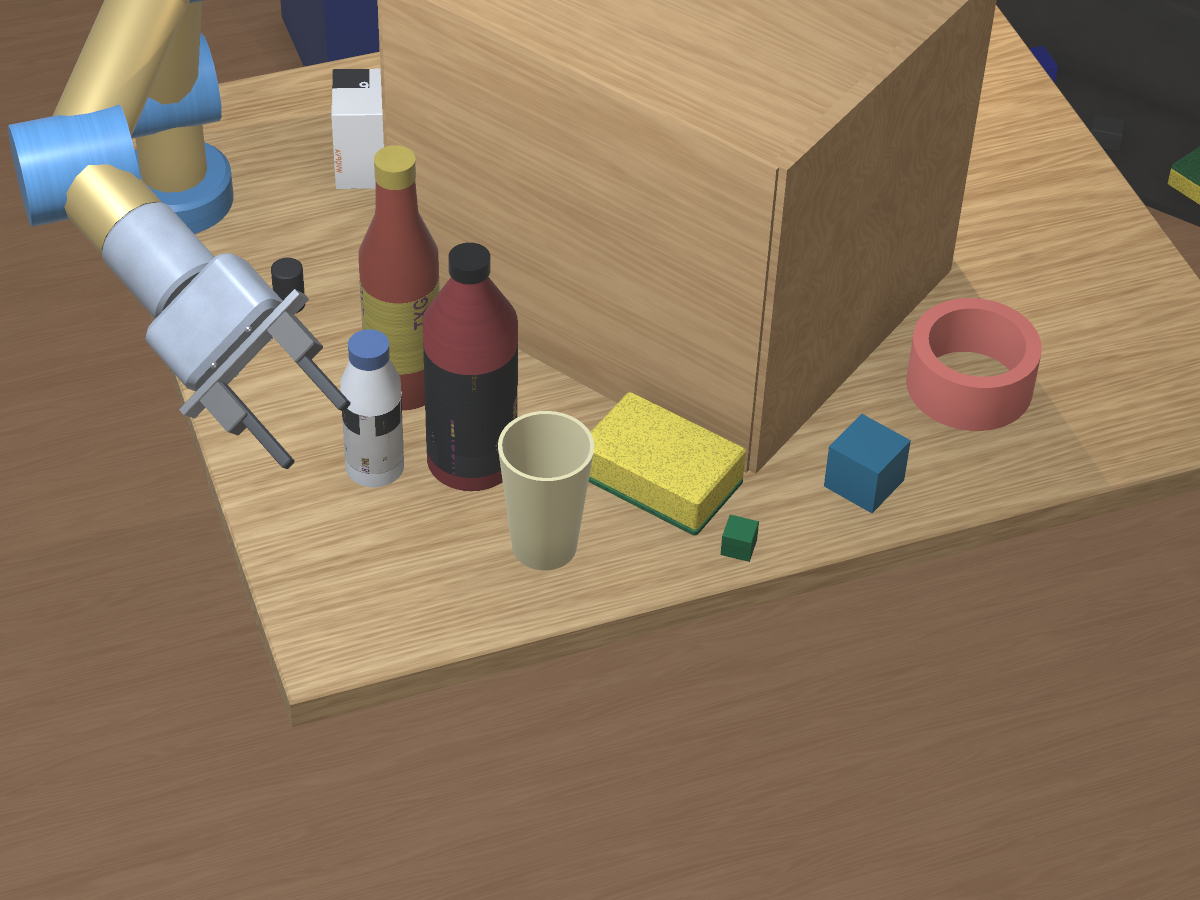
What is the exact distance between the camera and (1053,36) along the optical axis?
365.7 centimetres

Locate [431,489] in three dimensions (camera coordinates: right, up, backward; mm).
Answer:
(-128, -30, -1993)

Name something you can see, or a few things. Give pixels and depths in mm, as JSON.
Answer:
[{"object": "cup", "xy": [545, 485], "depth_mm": 1859}, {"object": "bottle", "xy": [469, 372], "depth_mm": 1900}]

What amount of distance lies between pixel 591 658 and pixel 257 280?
124.8cm

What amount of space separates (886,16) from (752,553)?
1.332 feet

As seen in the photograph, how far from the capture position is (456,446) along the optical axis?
1.959 metres

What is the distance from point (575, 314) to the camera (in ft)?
6.647

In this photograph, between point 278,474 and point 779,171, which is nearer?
point 779,171

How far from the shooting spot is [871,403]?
206.8 centimetres

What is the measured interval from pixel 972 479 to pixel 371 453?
1.508 feet

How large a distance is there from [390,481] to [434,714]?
933 mm

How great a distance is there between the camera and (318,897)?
272.3 centimetres

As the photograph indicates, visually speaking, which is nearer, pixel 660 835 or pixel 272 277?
pixel 272 277

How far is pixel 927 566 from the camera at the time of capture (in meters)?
3.055

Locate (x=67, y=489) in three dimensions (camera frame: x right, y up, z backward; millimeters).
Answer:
(-628, -47, -3102)

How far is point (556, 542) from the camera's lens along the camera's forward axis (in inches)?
75.42

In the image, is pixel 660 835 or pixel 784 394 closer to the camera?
pixel 784 394

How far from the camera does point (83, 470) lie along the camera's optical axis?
10.246 ft
